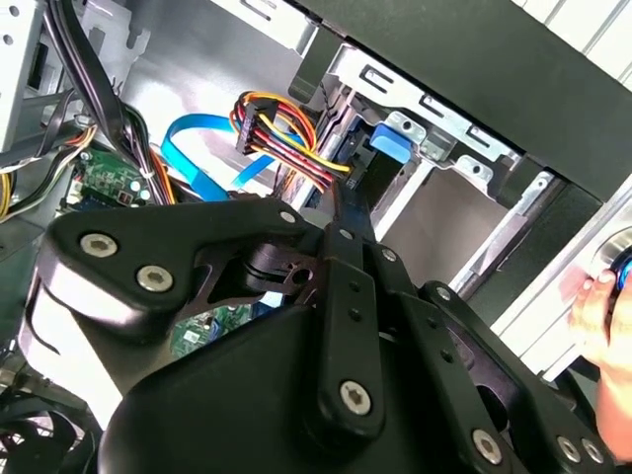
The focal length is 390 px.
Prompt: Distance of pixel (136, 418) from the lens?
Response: 5.5cm

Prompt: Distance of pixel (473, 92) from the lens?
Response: 13.6cm

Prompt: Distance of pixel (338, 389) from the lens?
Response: 6.6cm

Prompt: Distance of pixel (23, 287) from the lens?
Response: 35.0cm

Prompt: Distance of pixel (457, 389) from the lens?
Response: 7.8cm

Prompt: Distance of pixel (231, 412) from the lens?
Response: 6.2cm

